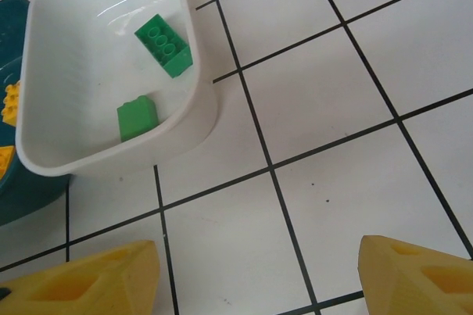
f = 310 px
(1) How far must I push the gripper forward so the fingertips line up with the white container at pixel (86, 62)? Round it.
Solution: Still 27 centimetres.
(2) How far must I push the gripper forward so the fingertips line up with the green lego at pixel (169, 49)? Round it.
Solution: Still 23 centimetres.
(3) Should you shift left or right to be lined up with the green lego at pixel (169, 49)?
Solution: Going by the photo, left.
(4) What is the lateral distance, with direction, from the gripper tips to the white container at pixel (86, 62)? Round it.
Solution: Around 18 centimetres to the left.
